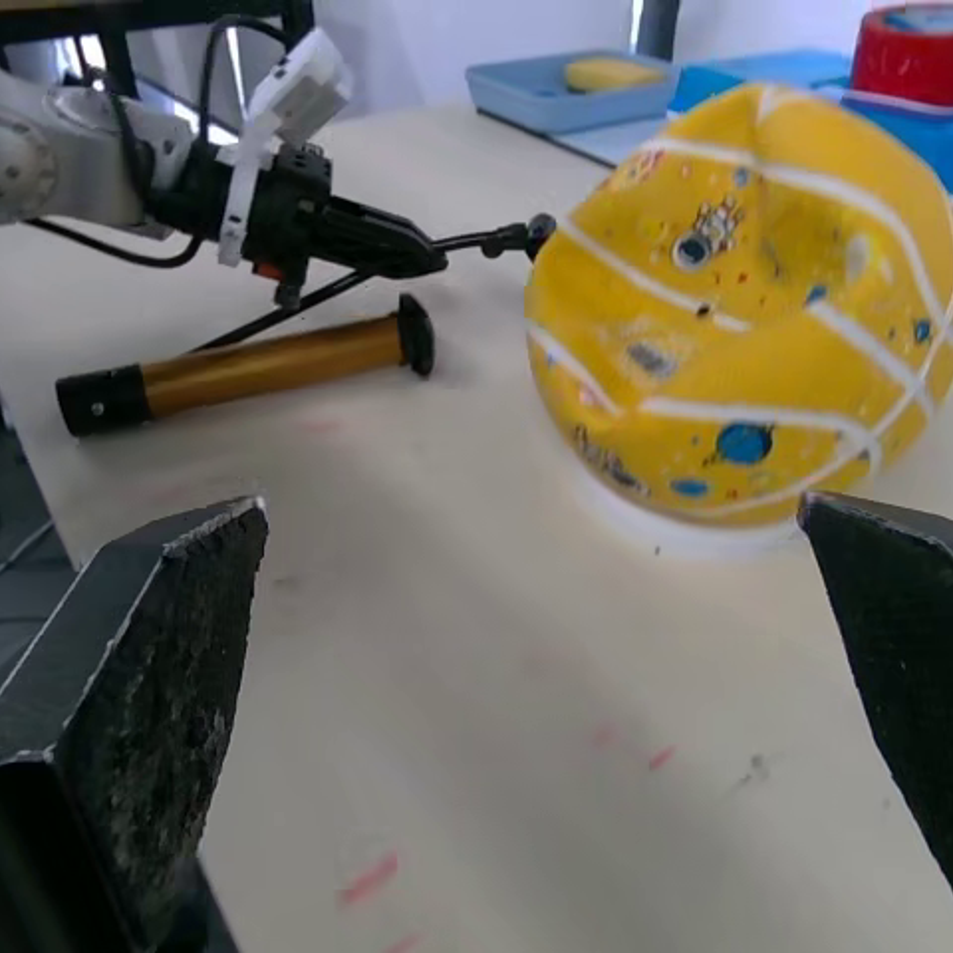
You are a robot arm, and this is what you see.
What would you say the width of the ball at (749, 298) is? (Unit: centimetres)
15.8
